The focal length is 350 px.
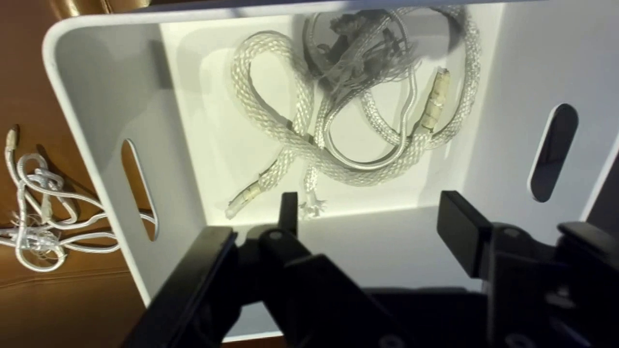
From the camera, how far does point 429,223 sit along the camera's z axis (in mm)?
447

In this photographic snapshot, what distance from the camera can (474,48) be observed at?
366 millimetres

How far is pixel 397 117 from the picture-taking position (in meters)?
0.403

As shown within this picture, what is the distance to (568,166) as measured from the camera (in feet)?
0.975

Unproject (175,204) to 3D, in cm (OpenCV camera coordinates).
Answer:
(-14.5, 3.3, 38.6)

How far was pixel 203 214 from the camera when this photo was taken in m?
0.440

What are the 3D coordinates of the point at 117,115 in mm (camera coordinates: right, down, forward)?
(-144, -44, 267)

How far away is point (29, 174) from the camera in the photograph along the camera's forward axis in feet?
1.351

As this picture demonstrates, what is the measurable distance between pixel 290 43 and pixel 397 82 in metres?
0.122

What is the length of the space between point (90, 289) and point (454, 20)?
0.526 m

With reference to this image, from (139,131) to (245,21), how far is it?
14.5 centimetres

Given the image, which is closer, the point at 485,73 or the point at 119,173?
the point at 119,173

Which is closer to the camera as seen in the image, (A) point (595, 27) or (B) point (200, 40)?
(A) point (595, 27)

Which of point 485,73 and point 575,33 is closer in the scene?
point 575,33

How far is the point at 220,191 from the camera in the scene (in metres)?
0.431

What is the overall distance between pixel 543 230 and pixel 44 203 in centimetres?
54.9

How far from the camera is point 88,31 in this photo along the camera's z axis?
0.759ft
